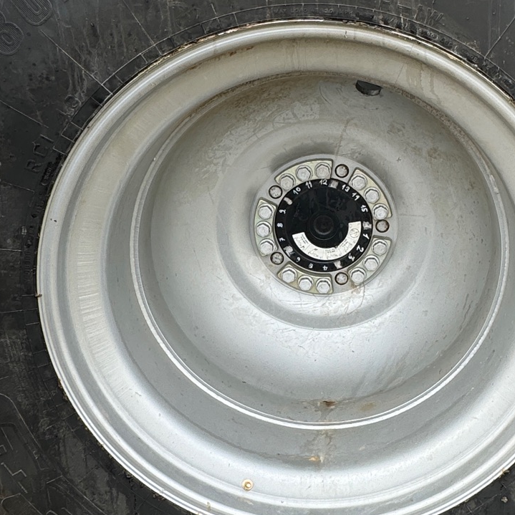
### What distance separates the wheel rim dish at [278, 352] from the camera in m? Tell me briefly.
Roughly 2.31 m.

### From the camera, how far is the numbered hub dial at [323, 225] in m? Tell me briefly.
About 2.28 m.

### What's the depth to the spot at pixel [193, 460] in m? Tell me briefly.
Looks like 2.11 m.

